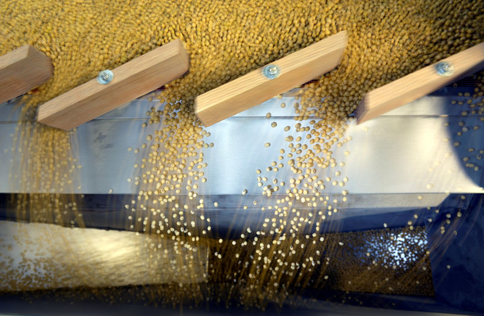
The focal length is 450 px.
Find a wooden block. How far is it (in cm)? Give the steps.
Location: (117, 89)
Edge pixels: (40, 121), (187, 54)
Apparent size = √((187 - 40)² + (121 - 54)²) = 162 px
Physical size ≈ 19.0 cm
Distance from the camera = focal length · physical size / apparent size = 450 · 19.0 / 162 = 52.8 cm
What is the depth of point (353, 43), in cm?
53.3
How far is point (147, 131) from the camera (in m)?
0.60
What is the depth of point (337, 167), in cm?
58.4
